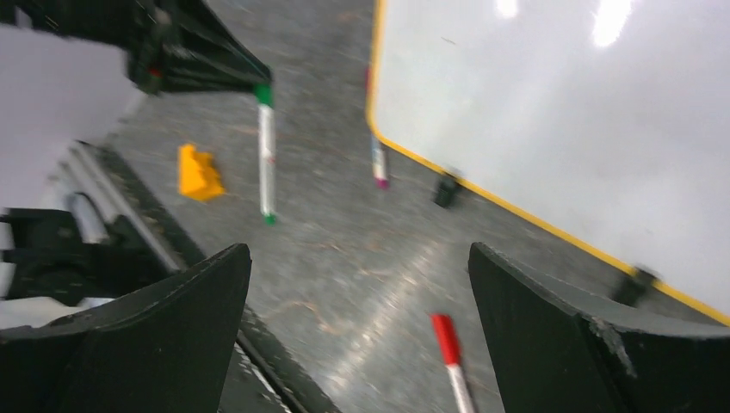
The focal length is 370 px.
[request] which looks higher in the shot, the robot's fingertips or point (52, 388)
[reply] The robot's fingertips.
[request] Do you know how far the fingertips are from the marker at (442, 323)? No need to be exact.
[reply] 0.19 meters.
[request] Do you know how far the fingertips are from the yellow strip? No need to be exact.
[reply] 0.23 meters.
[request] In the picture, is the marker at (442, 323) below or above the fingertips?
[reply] Below.
